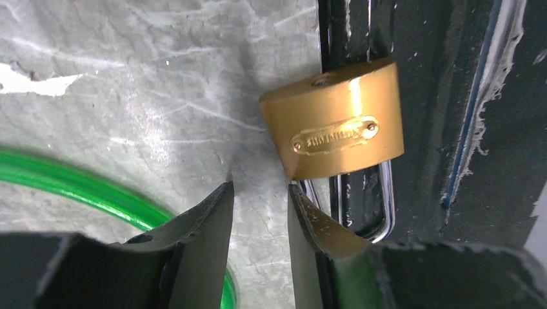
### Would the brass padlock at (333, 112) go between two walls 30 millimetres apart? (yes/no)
No.

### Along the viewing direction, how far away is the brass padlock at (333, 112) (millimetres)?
Approx. 113 millimetres.

